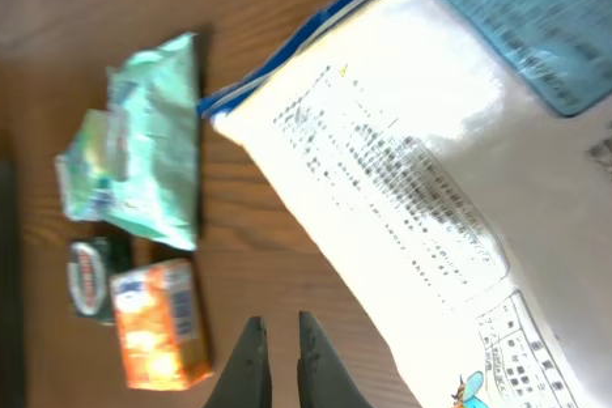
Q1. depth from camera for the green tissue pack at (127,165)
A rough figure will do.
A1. Roughly 25 cm.

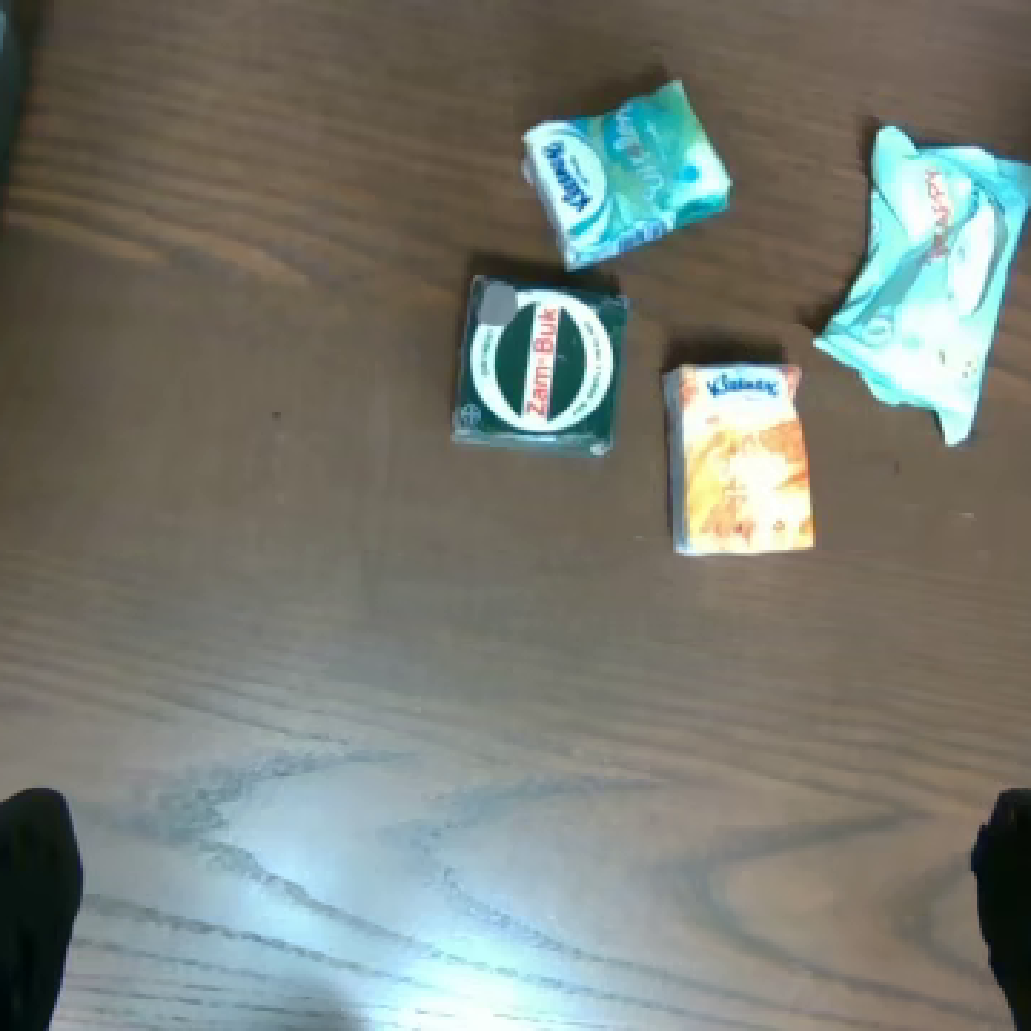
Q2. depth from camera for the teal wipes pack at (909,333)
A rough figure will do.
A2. Roughly 38 cm.

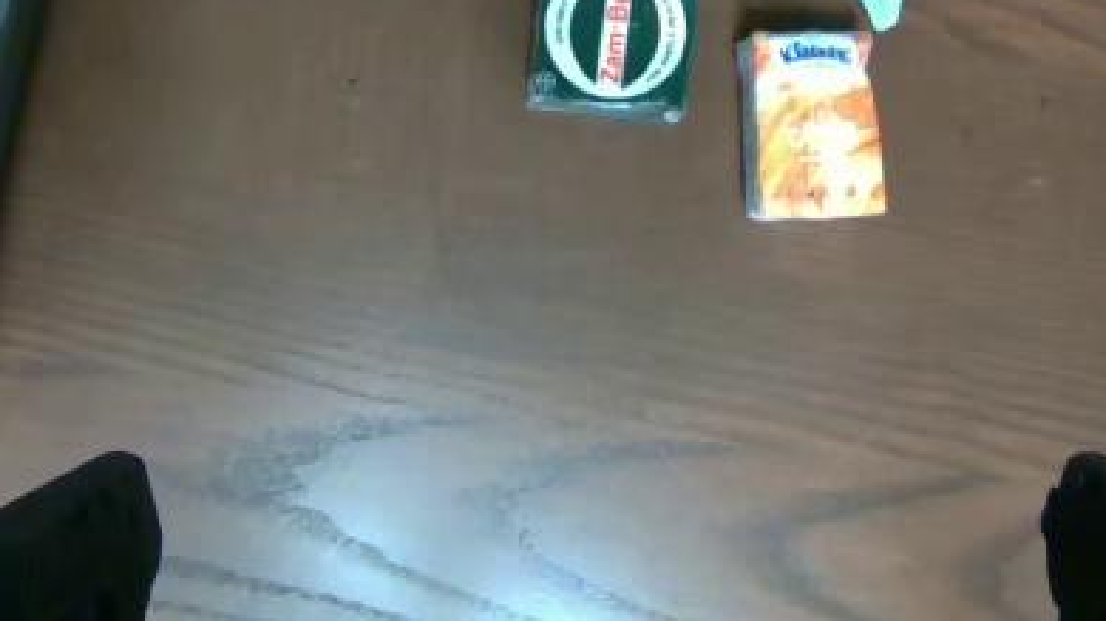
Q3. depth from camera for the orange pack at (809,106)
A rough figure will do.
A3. Roughly 36 cm.

